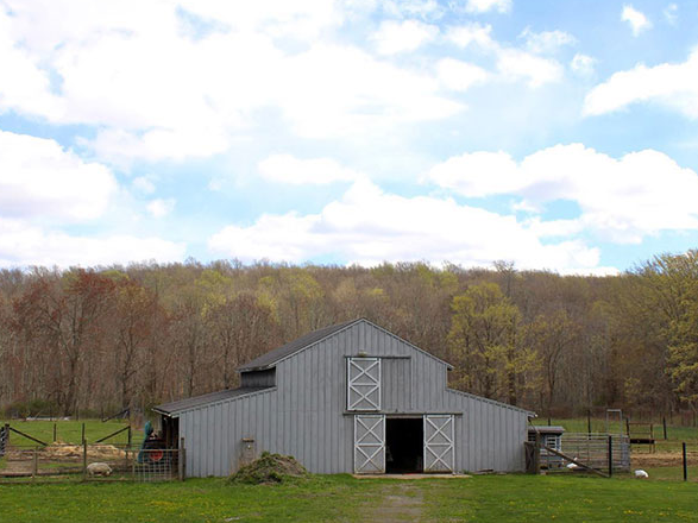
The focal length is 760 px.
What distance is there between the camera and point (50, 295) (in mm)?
68814

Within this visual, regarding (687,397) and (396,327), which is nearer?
(687,397)

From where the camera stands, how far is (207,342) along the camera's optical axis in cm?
6485

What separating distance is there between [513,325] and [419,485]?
42.2m

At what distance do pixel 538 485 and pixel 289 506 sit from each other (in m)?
8.43

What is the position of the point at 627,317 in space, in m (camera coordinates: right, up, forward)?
(24.53, -4.99, 67.31)

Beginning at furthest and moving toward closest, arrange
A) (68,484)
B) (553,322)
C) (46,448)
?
(553,322) → (46,448) → (68,484)

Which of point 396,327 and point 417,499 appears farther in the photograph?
point 396,327

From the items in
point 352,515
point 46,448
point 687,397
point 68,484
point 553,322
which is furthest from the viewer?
point 553,322

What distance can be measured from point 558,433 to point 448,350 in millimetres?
38583

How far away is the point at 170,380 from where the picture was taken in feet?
210

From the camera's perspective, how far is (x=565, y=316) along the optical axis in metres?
70.2

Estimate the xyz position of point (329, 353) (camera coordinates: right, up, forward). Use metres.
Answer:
(-0.67, -3.25, 26.84)

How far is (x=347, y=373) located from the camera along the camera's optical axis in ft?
87.6

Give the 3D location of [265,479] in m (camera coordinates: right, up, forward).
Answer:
(-2.46, -6.45, 22.55)

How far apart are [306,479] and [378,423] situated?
4278mm

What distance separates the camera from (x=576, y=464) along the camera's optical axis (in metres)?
26.1

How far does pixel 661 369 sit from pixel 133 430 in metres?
42.6

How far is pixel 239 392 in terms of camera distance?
28.8 metres

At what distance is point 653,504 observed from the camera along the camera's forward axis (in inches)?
721

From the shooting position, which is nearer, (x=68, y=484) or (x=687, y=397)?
(x=68, y=484)

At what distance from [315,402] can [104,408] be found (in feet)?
118

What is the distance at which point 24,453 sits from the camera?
1164 inches
